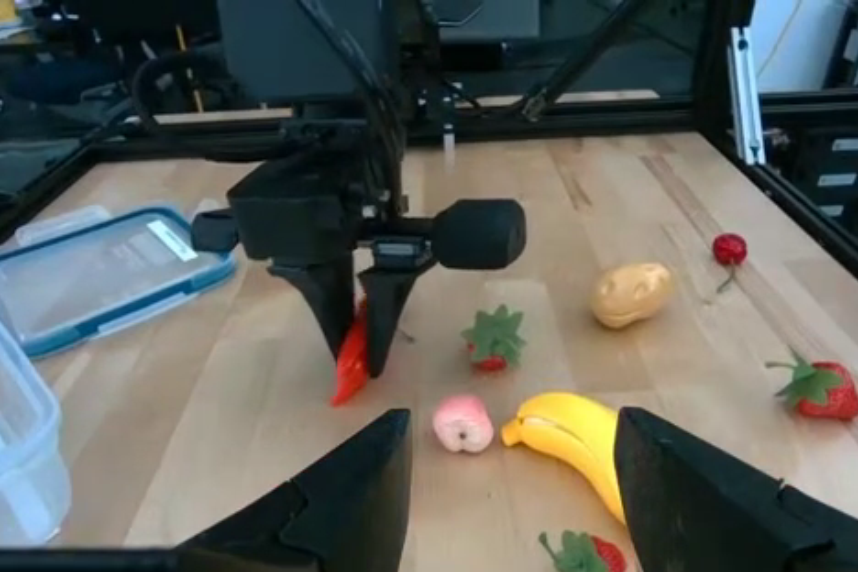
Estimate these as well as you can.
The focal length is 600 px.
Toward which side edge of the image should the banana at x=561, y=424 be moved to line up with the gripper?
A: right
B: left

B: left

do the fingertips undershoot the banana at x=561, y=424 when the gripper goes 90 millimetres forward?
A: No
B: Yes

B: Yes

